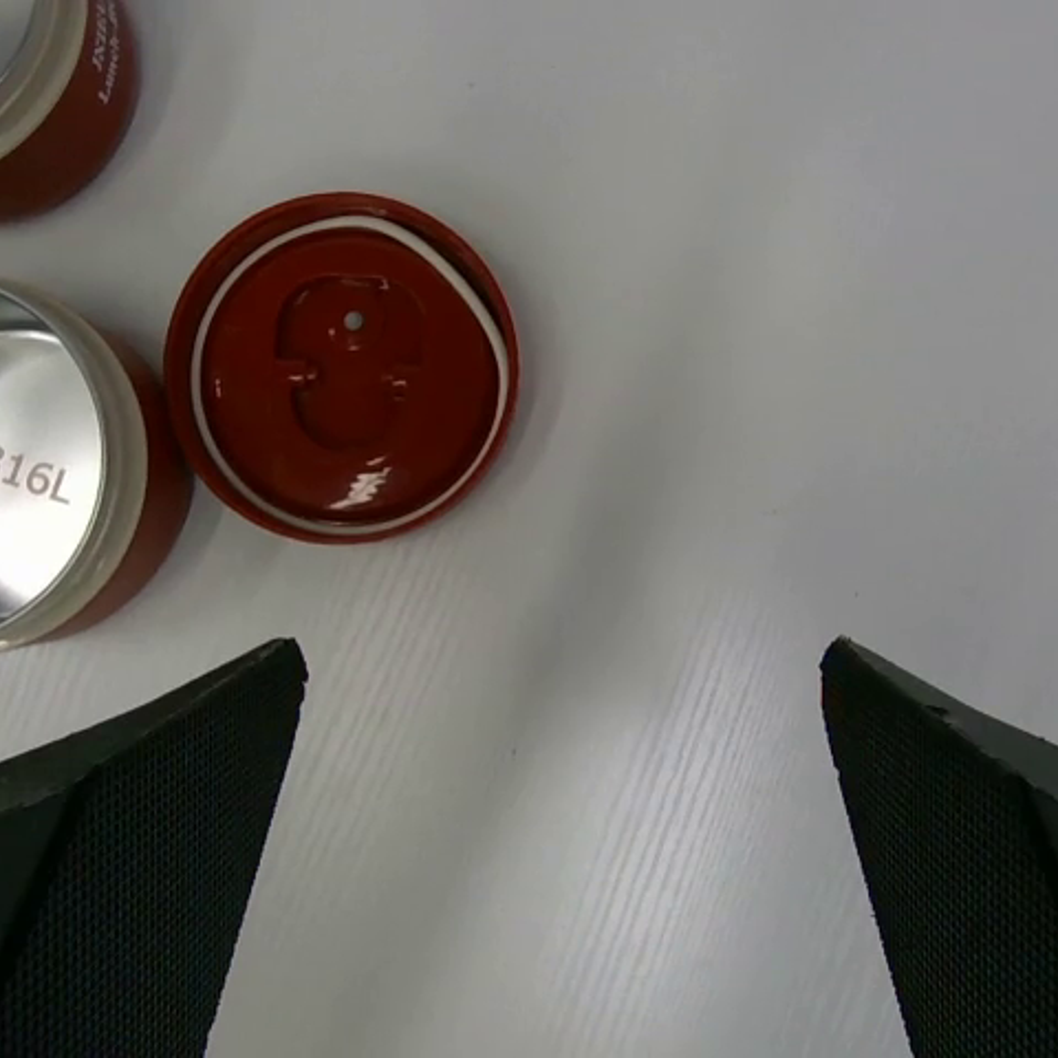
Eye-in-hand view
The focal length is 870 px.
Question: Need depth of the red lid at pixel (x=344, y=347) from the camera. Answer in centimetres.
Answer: Looks like 29.2 centimetres.

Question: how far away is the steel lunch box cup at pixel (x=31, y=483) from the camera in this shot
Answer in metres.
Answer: 0.289 metres.

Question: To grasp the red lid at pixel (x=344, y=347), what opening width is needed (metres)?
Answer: Maybe 0.115 metres.

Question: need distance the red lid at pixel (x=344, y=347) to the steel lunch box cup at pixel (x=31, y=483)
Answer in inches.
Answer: About 4.5 inches apart.

